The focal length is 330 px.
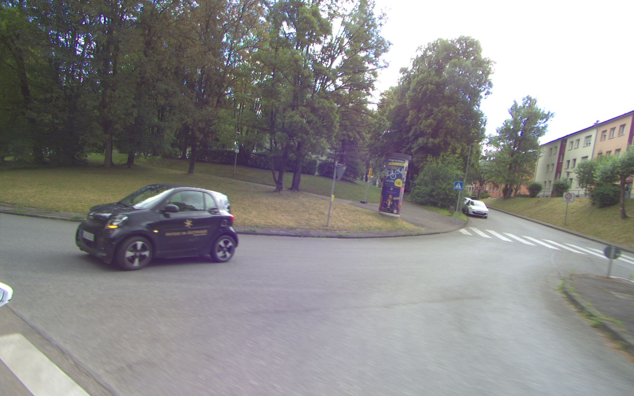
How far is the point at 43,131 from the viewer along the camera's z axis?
22717 millimetres

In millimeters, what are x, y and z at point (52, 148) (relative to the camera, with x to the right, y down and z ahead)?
(-18574, -3892, 22702)

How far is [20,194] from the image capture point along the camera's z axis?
1298cm

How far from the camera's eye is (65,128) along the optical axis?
76.9 feet

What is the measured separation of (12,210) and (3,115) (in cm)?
1456

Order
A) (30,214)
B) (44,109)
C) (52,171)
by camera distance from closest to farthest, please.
(30,214)
(44,109)
(52,171)

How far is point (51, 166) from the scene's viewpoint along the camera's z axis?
25186 mm

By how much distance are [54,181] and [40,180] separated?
0.96m

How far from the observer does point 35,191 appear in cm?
1346

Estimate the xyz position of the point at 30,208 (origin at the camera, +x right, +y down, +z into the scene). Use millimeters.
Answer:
(-9992, 47, 11292)

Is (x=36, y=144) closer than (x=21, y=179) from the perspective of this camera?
No

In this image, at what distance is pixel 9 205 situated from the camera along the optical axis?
11742 millimetres

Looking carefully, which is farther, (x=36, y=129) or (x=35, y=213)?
(x=36, y=129)

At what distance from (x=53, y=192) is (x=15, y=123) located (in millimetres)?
12987

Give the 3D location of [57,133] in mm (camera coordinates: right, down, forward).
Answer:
(-18425, -5022, 23009)

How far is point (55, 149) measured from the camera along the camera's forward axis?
2295 cm

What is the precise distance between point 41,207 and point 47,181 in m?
7.01

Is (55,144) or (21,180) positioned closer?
(21,180)

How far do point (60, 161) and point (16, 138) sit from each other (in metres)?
2.66

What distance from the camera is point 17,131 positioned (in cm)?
2147

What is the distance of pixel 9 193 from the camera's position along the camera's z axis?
1300cm

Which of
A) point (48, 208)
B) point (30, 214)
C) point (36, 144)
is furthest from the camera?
point (36, 144)

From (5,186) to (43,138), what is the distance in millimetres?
10877
